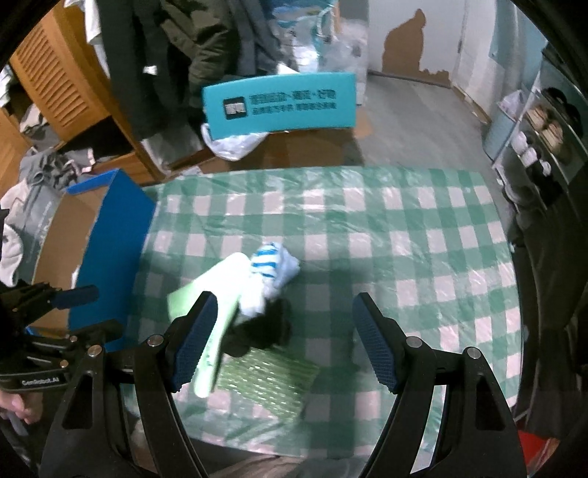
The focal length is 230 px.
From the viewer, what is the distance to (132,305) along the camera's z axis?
0.921 ft

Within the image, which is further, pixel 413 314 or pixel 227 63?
pixel 227 63

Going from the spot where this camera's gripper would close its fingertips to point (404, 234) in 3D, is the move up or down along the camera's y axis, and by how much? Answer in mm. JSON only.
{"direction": "up", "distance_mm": 42}

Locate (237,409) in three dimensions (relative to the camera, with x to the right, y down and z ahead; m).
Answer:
(-0.056, 0.203, 0.210)

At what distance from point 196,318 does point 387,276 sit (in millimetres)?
252

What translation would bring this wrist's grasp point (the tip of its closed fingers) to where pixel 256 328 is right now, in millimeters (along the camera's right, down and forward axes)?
(-33, 65, 108)

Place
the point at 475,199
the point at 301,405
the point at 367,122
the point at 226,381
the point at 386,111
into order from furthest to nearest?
the point at 386,111
the point at 367,122
the point at 475,199
the point at 226,381
the point at 301,405

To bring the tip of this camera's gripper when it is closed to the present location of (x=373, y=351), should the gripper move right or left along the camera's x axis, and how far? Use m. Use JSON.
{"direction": "right", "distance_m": 0.036}

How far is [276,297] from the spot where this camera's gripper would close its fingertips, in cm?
13.7

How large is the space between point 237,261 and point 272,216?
0.082 metres

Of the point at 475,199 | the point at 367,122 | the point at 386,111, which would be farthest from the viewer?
the point at 386,111

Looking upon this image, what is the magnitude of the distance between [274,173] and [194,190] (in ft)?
0.455

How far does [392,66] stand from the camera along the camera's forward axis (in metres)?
1.078

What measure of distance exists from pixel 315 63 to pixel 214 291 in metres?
0.504

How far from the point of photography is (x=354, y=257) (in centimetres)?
29.0

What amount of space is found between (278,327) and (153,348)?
0.177 m

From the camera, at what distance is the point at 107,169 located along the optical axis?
788 mm

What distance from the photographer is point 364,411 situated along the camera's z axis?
0.628 feet

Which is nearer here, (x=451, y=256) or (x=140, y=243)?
(x=451, y=256)

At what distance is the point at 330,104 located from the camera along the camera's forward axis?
43.2 centimetres

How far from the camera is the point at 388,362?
67 mm

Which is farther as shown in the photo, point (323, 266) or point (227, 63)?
point (227, 63)

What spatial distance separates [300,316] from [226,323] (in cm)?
9.0

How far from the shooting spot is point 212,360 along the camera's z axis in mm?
225

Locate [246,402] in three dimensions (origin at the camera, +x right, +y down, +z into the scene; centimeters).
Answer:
(-4.5, 19.4, 21.5)

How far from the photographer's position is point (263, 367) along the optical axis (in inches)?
8.92

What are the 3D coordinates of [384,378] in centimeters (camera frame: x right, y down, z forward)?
(3.8, 5.3, 6.7)
